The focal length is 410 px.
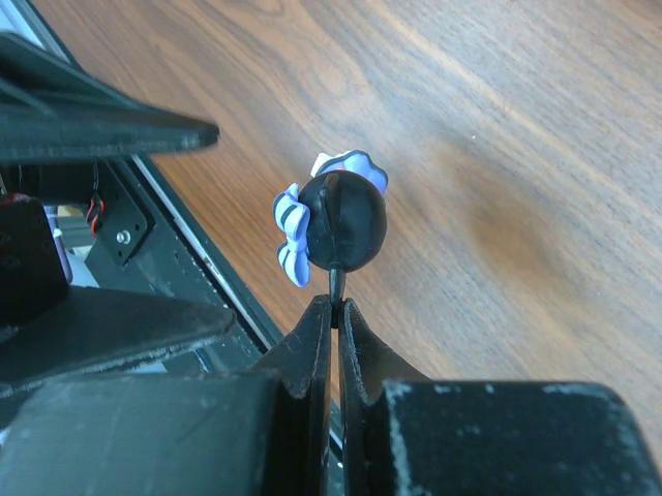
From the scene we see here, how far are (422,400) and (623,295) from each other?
0.248 meters

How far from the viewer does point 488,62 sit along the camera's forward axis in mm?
243

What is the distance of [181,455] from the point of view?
1.19 inches

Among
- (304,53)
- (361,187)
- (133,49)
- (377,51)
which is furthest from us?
(133,49)

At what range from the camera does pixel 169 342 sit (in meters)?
0.136

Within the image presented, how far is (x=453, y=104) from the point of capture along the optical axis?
255 millimetres

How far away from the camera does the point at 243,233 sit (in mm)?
345

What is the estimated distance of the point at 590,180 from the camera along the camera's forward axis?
8.95 inches

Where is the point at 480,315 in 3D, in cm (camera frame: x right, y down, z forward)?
(9.2, 4.0, 26.5)

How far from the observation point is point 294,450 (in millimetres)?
52

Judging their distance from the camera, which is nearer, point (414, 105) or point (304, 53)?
point (414, 105)

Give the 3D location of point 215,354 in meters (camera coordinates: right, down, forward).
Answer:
(-0.114, 0.093, 0.375)

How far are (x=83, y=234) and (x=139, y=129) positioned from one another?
408 mm

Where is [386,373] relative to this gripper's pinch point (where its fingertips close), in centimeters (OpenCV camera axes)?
(1.1, 0.6, -6.9)

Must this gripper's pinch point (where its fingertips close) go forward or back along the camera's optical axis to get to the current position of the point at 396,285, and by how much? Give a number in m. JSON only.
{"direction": "forward", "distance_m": 0.140}

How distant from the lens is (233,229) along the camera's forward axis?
0.350 metres

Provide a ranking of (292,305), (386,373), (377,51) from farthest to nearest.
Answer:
1. (292,305)
2. (377,51)
3. (386,373)

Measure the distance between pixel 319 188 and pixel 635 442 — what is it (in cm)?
10.7

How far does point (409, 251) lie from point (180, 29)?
27.6 centimetres

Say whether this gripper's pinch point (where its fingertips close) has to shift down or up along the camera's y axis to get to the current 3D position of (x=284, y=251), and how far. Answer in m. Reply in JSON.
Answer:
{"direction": "up", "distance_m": 0.019}

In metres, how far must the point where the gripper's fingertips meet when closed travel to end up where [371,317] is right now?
0.157

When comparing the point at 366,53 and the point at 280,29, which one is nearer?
the point at 366,53

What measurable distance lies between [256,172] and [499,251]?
19.6 centimetres

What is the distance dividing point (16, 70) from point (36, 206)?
5.2 cm

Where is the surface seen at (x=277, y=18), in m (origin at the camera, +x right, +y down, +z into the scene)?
(-0.046, -0.178, 0.304)

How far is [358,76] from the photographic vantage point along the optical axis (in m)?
0.281

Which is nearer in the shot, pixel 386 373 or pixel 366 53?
pixel 386 373
